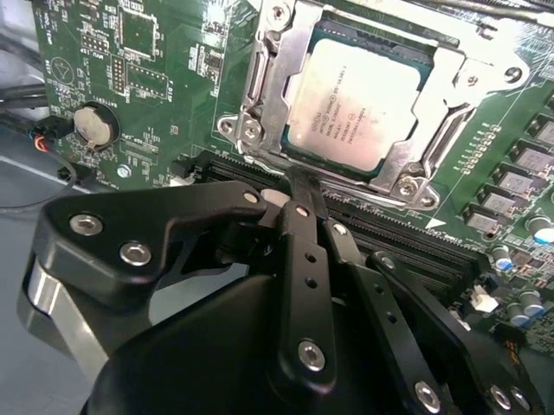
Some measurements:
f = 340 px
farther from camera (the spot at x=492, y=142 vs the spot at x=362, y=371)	the spot at x=492, y=142
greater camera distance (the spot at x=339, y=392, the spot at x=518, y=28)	the spot at x=518, y=28
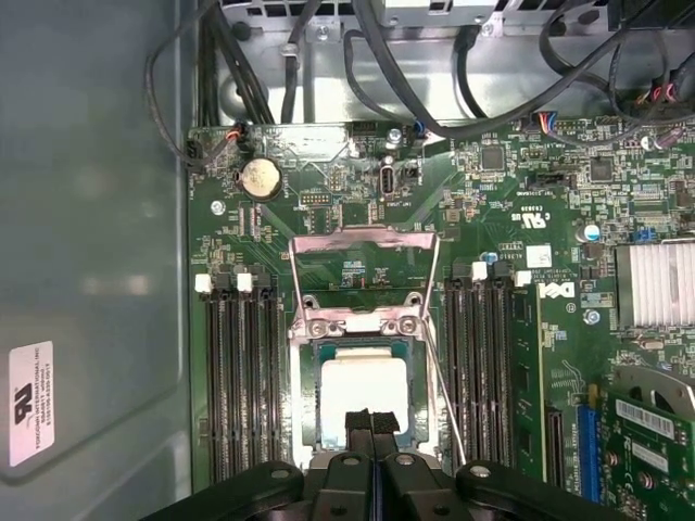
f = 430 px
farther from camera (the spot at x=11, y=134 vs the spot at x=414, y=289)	the spot at x=414, y=289
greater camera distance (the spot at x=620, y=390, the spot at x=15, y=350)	the spot at x=620, y=390
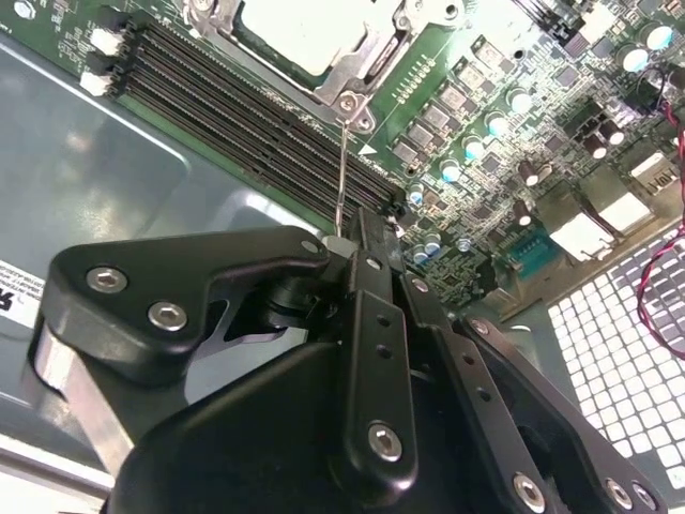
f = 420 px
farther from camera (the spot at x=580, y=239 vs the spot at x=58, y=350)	the spot at x=580, y=239
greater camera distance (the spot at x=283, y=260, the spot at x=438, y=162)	the spot at x=438, y=162
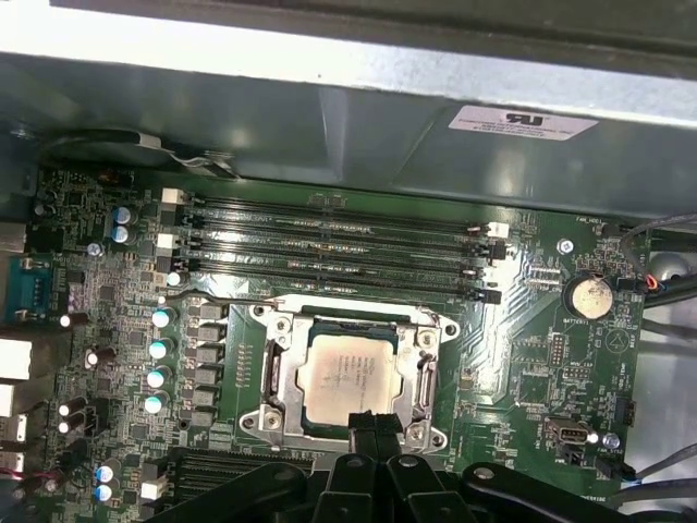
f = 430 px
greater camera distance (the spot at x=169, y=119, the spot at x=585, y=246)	the spot at x=585, y=246
